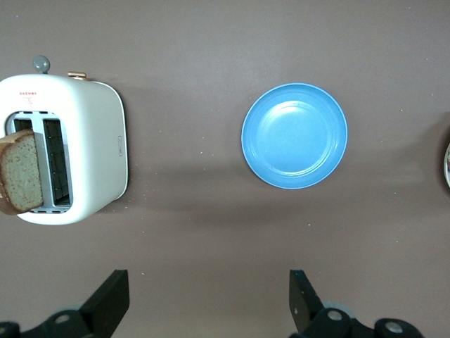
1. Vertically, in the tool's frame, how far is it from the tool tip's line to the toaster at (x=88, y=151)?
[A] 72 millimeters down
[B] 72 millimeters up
B
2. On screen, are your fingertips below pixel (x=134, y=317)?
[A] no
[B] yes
A
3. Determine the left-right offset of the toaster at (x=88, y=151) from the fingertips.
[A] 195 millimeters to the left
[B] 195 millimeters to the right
A
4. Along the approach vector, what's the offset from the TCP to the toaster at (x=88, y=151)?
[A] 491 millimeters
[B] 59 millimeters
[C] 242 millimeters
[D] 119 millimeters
C
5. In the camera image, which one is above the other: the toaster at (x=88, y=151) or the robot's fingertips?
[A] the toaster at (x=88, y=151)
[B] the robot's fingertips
A
